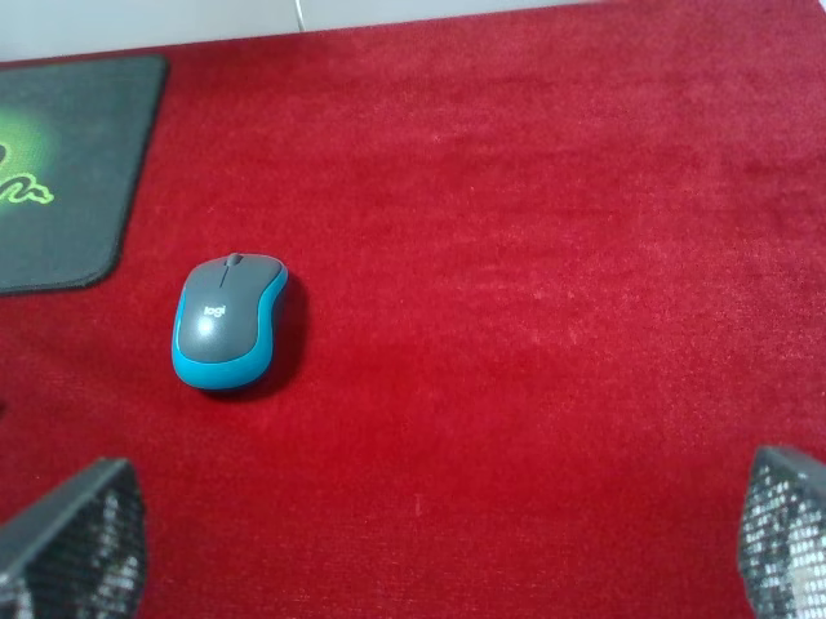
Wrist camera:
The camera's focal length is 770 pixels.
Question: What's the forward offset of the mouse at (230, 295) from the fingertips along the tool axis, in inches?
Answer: roughly 11.7 in

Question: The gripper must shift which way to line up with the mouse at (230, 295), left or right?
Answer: left

